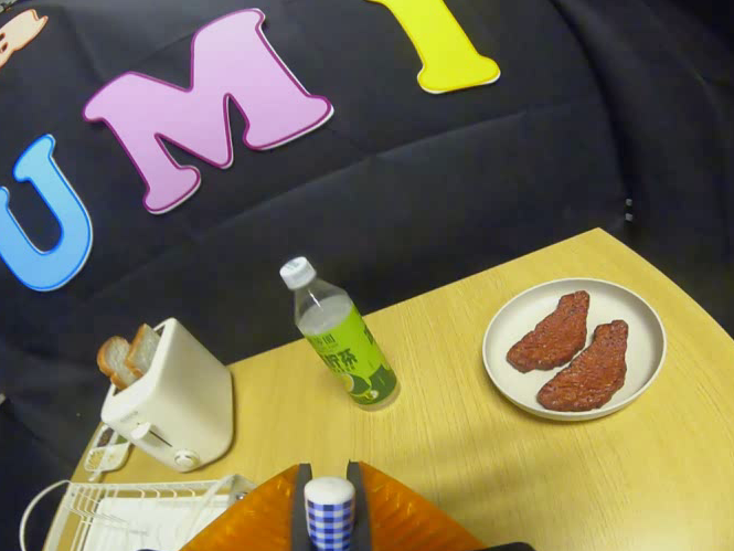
Q1. Of the green-labelled bottle located at (x=340, y=335) or the white toaster, which one would someone be wrong to call the one on the right in this photo?
(a) the green-labelled bottle
(b) the white toaster
A1. b

Q2. In image terms, which way, right or left, should the gripper shift to go from the green-labelled bottle located at (x=340, y=335) over to the white toaster?
(a) right
(b) left
A2. b

